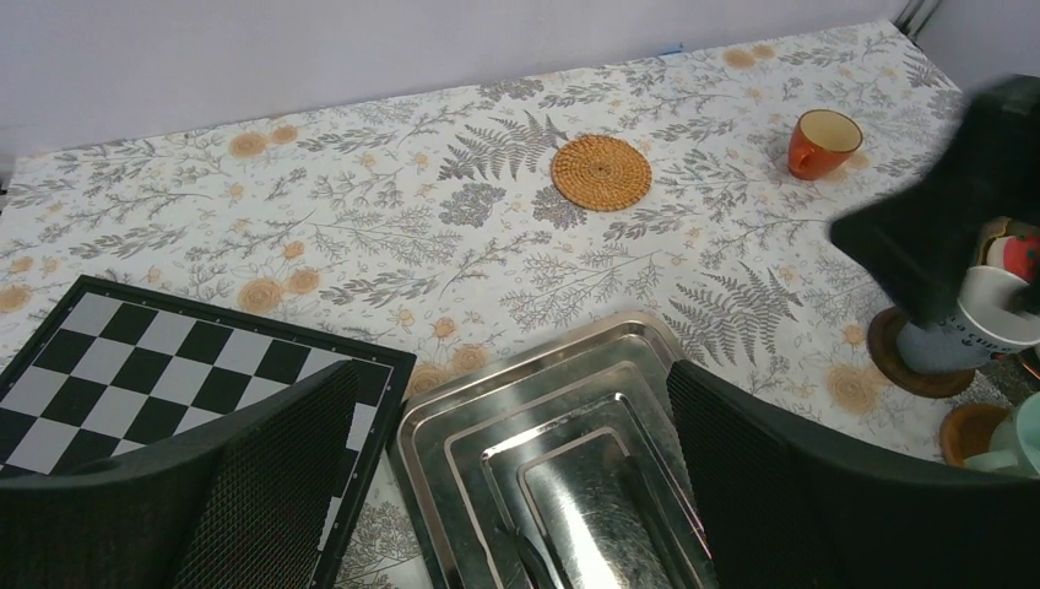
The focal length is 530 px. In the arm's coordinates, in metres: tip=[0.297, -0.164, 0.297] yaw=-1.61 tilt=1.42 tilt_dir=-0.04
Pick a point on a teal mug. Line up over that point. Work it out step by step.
Teal mug: at (1012, 457)
Going straight down, the gripper lands at: (504, 524)
Error right in the image ~ 0.358 m
Error up in the image ~ 0.037 m
Image right, in the arm's axes = (cos(yaw), sin(yaw)) = (cos(-1.61), sin(-1.61)) = (-0.039, -0.999)
Image up, in the arm's axes = (-sin(yaw), cos(yaw)) = (0.999, -0.039)
Move = error right * image right + error up * image up = 0.358 * (-0.039, -0.999) + 0.037 * (0.999, -0.039) = (0.023, -0.359) m
New position = tip + move = (0.297, -0.164) + (0.023, -0.359) = (0.320, -0.523) m
Length of the move = sqrt(0.023**2 + (-0.359)**2) = 0.360 m
Lined up before moving (within 0.02 m)? 0.360 >= 0.02, so no
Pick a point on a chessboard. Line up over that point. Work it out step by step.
Chessboard: at (142, 362)
Going straight down, the gripper lands at: (504, 524)
Error right in the image ~ -0.297 m
Error up in the image ~ 0.115 m
Image right, in the arm's axes = (cos(yaw), sin(yaw)) = (cos(-1.61), sin(-1.61)) = (-0.039, -0.999)
Image up, in the arm's axes = (-sin(yaw), cos(yaw)) = (0.999, -0.039)
Move = error right * image right + error up * image up = -0.297 * (-0.039, -0.999) + 0.115 * (0.999, -0.039) = (0.126, 0.292) m
New position = tip + move = (0.297, -0.164) + (0.126, 0.292) = (0.423, 0.128) m
Length of the move = sqrt(0.126**2 + 0.292**2) = 0.318 m
Lined up before moving (within 0.02 m)? 0.318 >= 0.02, so no
